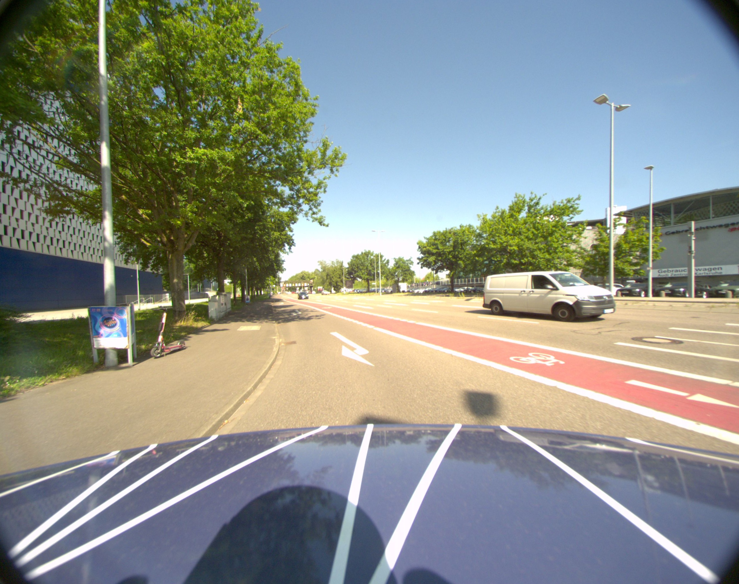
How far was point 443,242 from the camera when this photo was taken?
4069cm

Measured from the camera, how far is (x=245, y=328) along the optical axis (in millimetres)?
12329

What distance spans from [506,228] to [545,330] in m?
26.7

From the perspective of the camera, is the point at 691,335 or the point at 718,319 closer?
the point at 691,335

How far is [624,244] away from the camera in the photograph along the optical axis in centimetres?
2287

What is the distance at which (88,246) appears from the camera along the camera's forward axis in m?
27.1

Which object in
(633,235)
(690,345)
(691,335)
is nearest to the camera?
(690,345)

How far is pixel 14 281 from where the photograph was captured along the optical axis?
19.1 meters

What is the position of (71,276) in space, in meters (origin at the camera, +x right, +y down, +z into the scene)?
(-28.42, -1.74, 24.62)

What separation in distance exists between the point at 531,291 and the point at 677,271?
3730 cm

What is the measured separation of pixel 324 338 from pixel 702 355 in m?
9.50

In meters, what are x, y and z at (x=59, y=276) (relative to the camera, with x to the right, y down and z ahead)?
(-27.89, -1.67, 23.22)

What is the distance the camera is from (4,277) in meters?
18.5

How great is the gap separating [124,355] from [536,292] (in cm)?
1271

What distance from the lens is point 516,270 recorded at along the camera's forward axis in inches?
1347

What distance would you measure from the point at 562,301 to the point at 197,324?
1511 cm

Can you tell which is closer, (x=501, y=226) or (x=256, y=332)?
(x=256, y=332)

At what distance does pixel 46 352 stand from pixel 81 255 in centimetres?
2835

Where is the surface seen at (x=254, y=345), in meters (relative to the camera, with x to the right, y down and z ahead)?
(-3.77, 1.63, 8.40)

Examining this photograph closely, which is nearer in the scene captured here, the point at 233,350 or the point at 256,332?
the point at 233,350

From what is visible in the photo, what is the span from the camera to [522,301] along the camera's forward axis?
10.8 m

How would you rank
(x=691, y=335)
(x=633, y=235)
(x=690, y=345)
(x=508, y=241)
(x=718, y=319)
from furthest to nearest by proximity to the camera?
(x=508, y=241), (x=633, y=235), (x=718, y=319), (x=691, y=335), (x=690, y=345)

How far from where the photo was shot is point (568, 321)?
33.7ft
